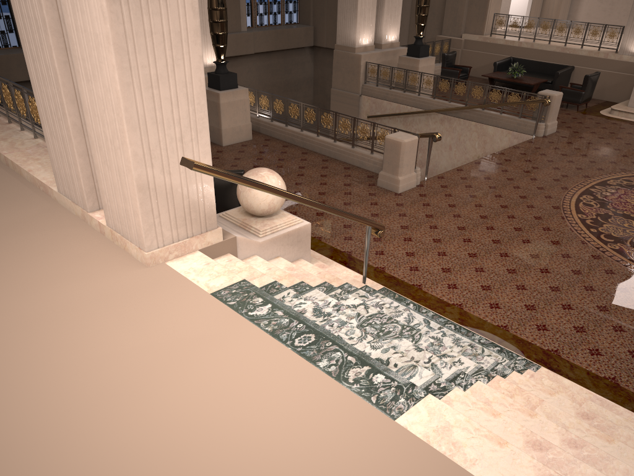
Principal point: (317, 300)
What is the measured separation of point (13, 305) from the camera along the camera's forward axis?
3946 mm

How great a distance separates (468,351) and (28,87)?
15.7 meters

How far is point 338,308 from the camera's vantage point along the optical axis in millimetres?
4488

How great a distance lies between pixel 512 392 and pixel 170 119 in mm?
3191

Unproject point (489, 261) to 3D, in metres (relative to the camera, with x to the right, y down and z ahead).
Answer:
(2.12, -0.48, 6.71)

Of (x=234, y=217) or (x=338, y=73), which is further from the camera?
(x=338, y=73)

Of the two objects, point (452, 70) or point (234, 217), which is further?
point (452, 70)

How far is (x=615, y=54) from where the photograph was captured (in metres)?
13.9

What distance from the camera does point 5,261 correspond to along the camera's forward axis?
448 cm

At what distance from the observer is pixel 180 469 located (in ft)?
9.01

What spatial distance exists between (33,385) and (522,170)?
8.66 m

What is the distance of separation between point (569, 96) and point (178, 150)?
39.7 ft

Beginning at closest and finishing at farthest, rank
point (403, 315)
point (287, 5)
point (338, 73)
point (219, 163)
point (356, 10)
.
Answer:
point (403, 315) → point (219, 163) → point (356, 10) → point (338, 73) → point (287, 5)

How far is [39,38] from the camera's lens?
4379mm

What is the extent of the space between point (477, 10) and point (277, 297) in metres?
15.5

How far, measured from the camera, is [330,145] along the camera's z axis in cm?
983

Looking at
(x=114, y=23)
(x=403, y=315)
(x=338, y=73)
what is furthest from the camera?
(x=338, y=73)

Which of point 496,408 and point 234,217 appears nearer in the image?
point 496,408

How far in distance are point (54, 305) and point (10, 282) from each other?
54 cm

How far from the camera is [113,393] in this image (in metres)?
3.20

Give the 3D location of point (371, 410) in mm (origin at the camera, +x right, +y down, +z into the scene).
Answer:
(311, 630, 3127)

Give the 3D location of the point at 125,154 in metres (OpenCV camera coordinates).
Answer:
(-1.41, -1.08, 4.01)

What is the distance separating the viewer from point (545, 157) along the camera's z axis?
10.2 m
